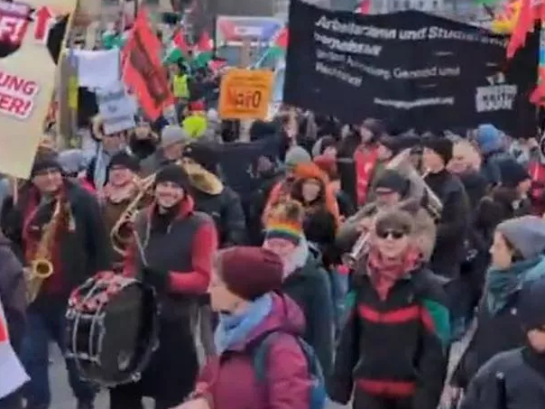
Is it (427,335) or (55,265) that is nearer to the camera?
(427,335)

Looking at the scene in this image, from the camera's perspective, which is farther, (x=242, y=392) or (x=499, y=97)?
(x=499, y=97)

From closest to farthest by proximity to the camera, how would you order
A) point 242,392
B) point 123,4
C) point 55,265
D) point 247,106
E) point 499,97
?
point 242,392 < point 55,265 < point 499,97 < point 247,106 < point 123,4

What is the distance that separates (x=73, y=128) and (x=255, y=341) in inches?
551

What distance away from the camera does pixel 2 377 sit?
5875 millimetres

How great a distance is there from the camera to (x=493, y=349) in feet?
21.0

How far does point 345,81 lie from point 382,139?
1475 mm

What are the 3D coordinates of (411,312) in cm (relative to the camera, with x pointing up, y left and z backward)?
(-44, -56, -695)

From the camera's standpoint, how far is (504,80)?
12.3 metres

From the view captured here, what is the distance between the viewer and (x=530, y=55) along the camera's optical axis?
487 inches

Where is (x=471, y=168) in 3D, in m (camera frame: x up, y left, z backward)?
(0.25, -1.38, -11.91)

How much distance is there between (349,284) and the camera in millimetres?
7264

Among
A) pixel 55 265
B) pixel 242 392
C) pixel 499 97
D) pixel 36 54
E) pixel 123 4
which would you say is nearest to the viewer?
pixel 242 392

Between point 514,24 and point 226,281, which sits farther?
point 514,24

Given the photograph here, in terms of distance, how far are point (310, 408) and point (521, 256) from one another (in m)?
1.33

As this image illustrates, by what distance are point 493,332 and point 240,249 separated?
1.18 metres

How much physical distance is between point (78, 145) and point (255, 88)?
9.83ft

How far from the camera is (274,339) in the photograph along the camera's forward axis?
5.62 metres

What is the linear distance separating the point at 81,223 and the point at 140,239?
3.16 feet

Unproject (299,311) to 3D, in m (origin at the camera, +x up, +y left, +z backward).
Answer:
(-0.36, -0.09, -5.78)

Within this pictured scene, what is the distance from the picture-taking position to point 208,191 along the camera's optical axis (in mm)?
9688

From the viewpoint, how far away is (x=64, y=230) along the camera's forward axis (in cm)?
915

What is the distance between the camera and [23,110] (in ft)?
22.3
